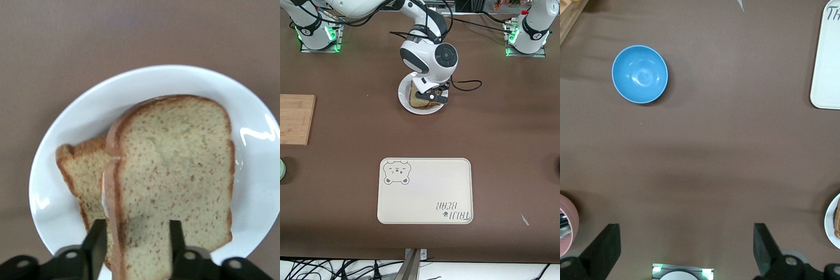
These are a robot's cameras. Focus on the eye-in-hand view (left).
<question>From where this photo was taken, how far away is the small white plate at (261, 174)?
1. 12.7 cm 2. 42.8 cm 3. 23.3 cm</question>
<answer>3.</answer>
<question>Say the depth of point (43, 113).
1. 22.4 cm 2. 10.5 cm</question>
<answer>1.</answer>
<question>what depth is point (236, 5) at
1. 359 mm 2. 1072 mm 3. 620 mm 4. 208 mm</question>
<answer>4.</answer>
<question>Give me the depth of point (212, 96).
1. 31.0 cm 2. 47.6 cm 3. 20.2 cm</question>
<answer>3.</answer>
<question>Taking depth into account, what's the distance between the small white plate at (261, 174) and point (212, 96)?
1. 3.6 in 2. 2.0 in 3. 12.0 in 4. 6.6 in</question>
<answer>1.</answer>
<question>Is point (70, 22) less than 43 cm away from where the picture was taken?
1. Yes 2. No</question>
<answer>1.</answer>
